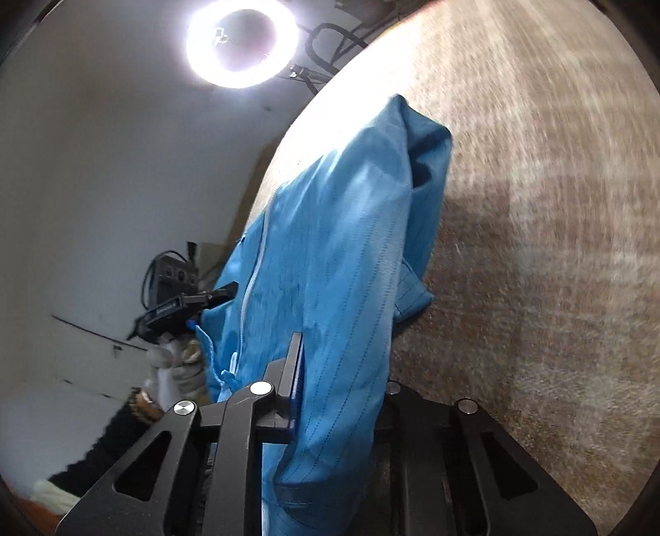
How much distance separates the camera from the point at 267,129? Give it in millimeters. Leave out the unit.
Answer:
2098
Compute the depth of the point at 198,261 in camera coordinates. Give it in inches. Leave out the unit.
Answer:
82.6
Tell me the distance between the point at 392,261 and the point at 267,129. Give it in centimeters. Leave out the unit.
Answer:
250.6
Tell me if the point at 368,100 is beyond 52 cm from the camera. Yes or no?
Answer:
no
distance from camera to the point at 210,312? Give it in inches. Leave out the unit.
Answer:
13.3
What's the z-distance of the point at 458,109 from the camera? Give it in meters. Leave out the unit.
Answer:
0.119
